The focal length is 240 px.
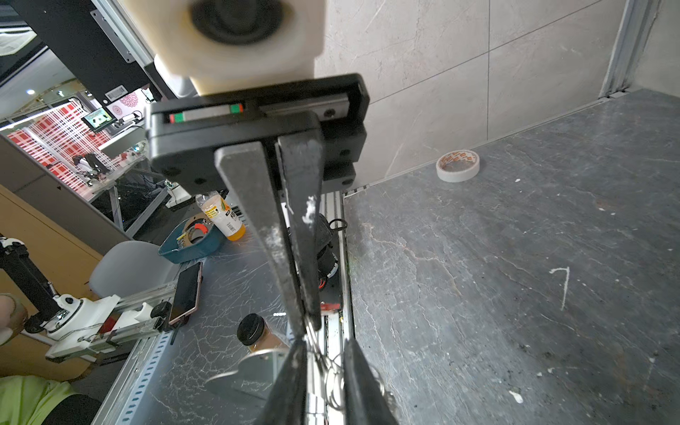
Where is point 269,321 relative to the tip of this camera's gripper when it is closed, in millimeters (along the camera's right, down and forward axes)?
(-113, 162, 402)

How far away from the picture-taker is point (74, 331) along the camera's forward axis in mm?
667

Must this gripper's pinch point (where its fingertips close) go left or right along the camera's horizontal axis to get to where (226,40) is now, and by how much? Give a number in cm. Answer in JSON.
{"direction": "left", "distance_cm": 2.4}

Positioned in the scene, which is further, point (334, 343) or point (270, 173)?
point (334, 343)

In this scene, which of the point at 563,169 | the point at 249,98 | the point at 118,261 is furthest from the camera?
the point at 118,261

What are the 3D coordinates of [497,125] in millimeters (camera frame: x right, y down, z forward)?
(479, -227, 660)

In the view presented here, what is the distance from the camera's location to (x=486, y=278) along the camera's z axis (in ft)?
1.259

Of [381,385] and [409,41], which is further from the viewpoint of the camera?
[409,41]

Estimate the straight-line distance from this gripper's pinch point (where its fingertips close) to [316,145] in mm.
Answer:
77

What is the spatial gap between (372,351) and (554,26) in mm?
752

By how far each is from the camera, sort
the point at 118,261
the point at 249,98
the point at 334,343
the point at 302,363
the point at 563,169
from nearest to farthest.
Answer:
the point at 302,363 < the point at 249,98 < the point at 334,343 < the point at 563,169 < the point at 118,261

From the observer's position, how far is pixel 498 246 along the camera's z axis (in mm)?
411

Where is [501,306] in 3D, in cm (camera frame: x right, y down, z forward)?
(26.0, 12.9, 35.0)

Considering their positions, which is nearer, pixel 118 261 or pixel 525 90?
pixel 525 90

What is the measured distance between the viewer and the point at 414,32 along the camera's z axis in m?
0.539

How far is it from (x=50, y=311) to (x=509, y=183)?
3.901 feet

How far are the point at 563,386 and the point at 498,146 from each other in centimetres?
48.3

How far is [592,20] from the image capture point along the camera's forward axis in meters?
0.525

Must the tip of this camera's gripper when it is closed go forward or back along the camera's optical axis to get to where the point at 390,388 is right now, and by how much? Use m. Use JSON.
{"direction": "forward", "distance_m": 0.242}

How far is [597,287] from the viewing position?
1.050 ft

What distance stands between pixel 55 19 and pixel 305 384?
95.4 cm

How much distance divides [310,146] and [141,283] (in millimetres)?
1147

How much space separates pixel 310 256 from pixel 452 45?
665 millimetres

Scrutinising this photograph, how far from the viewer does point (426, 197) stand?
0.563m

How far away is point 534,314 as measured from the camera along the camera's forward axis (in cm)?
32.8

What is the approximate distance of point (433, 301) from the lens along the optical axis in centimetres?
39.3

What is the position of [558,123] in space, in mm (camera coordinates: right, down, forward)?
(543, -194, 554)
